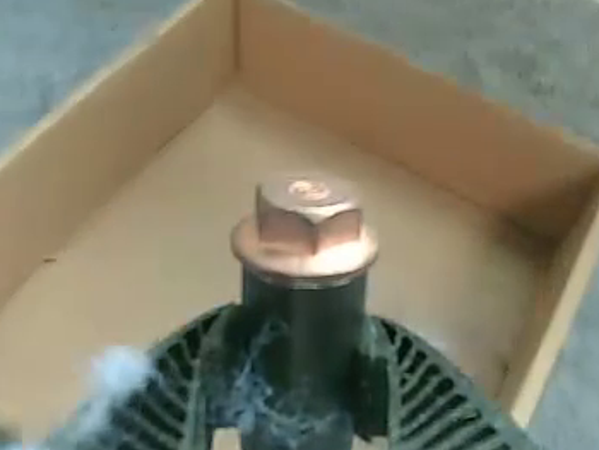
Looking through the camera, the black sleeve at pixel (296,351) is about 10.1 cm away.
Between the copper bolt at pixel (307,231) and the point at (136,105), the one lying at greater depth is the point at (136,105).
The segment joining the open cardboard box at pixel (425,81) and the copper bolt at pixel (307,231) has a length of 16.3 cm.
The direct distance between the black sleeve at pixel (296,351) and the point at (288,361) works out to 0.2 cm.
